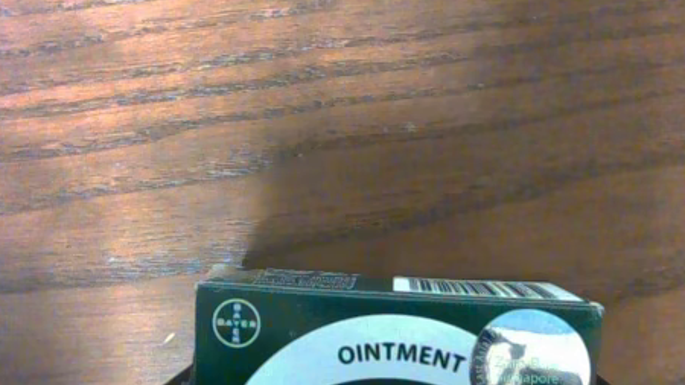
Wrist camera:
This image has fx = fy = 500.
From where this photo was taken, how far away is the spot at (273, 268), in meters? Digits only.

0.104

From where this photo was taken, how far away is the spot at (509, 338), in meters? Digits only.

0.070

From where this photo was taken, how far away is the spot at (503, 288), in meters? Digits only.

0.085

